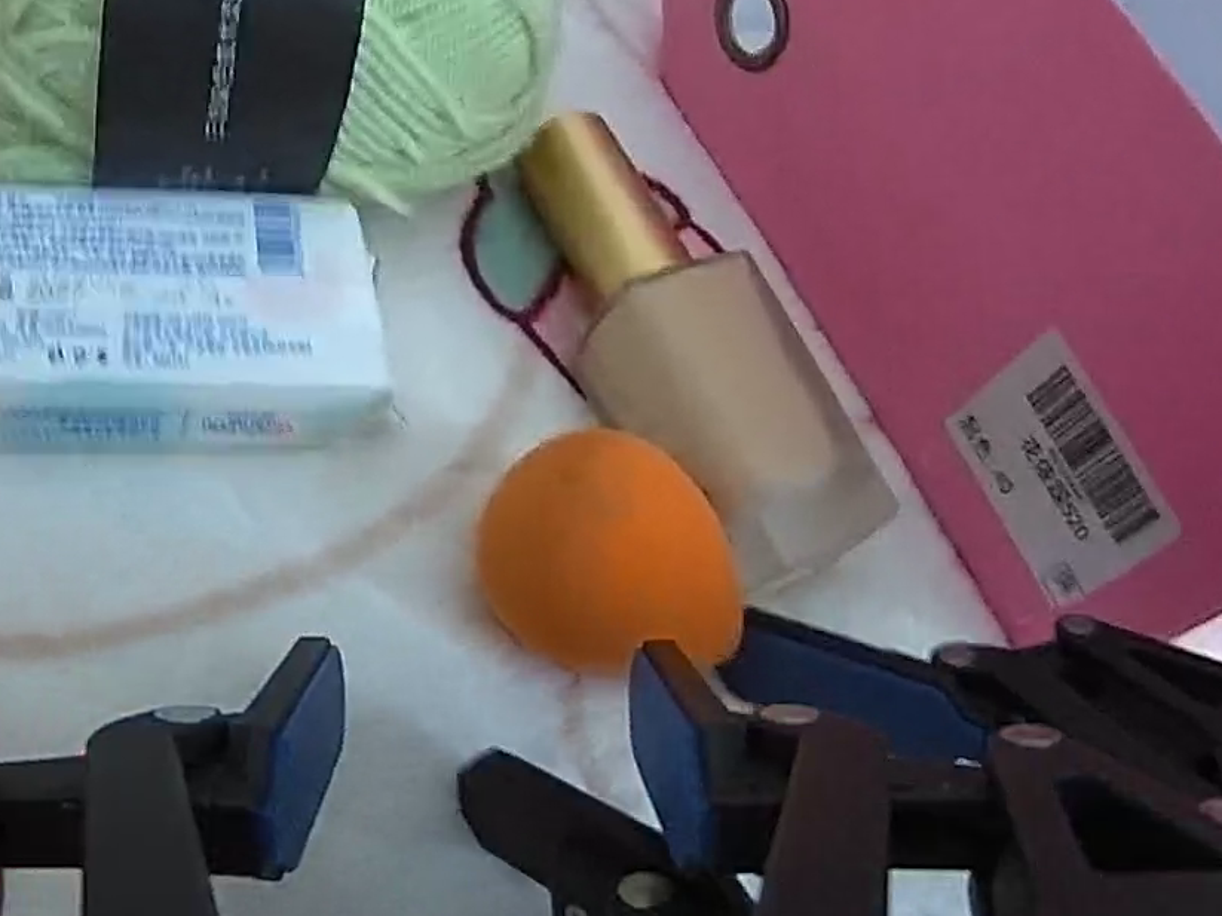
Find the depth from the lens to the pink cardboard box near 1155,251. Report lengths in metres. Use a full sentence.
From the lens, the pink cardboard box near 1155,251 is about 0.174 m away.
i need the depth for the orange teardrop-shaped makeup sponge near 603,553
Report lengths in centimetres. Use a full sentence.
The estimated depth of the orange teardrop-shaped makeup sponge near 603,553 from the camera is 17.5 cm.
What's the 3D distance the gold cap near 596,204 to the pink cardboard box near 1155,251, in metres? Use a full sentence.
The distance from the gold cap near 596,204 to the pink cardboard box near 1155,251 is 0.115 m.
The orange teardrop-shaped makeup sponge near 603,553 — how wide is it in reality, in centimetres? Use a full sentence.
The orange teardrop-shaped makeup sponge near 603,553 is roughly 4.3 cm across.
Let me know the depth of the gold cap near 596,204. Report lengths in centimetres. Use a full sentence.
From the lens, the gold cap near 596,204 is about 23.1 cm away.
